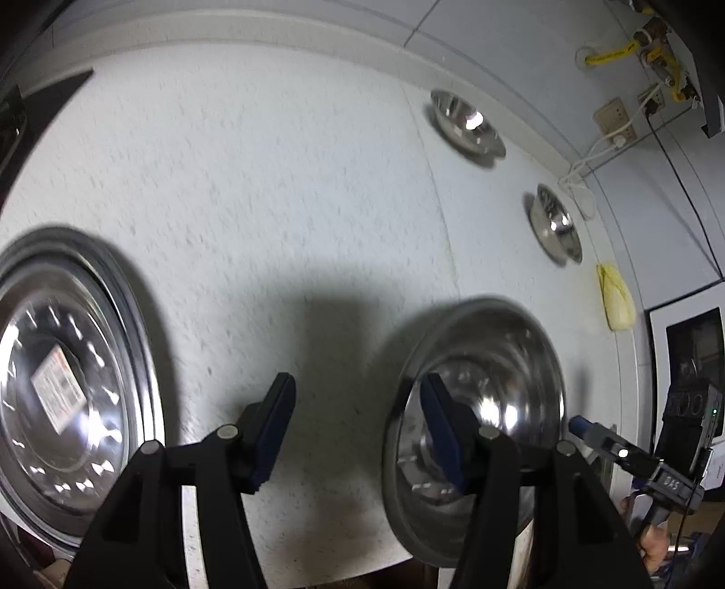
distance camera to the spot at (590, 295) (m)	0.387
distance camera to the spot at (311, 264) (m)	0.172
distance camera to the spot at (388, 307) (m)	0.186
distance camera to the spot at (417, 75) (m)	0.305
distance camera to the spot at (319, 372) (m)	0.155
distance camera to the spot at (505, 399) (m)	0.200
